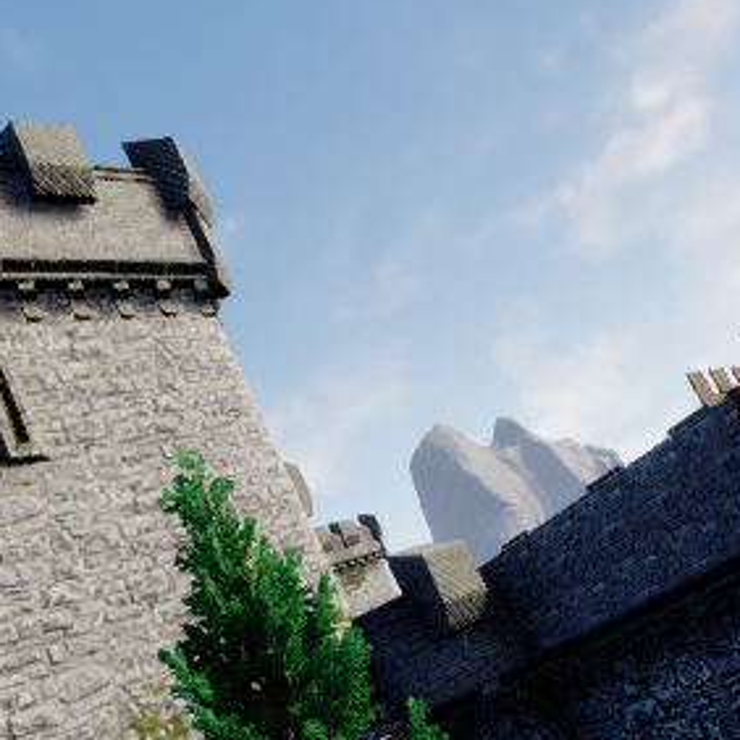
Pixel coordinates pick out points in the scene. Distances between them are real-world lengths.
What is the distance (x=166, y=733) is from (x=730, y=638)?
1085cm

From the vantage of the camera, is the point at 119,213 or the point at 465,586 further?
the point at 119,213

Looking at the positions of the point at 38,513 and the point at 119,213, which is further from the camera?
the point at 119,213

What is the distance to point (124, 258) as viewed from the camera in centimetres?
2049

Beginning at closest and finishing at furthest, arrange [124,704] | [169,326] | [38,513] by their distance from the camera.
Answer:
[124,704], [38,513], [169,326]

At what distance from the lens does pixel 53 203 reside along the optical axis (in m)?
20.4

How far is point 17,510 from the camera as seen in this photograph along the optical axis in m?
16.1

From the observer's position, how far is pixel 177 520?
1759cm

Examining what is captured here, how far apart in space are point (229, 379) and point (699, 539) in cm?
1128

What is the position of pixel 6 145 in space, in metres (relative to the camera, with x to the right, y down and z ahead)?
(-7.91, -4.65, 20.87)

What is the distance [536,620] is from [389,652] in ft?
11.3

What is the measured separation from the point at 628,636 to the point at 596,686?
1908 millimetres

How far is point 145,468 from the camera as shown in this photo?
1798 centimetres

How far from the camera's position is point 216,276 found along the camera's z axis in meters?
21.5

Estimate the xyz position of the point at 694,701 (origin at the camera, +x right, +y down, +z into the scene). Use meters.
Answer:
(6.64, 6.78, 15.70)

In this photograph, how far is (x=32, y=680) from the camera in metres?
14.4

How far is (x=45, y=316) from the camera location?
1903 cm

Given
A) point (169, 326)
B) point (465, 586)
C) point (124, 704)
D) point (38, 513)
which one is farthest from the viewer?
point (169, 326)

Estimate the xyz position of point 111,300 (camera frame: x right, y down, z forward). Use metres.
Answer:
(-5.68, -1.32, 20.14)

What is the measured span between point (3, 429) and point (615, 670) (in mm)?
13384

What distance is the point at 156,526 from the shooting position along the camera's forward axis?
56.7ft

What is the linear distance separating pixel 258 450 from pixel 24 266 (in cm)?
604
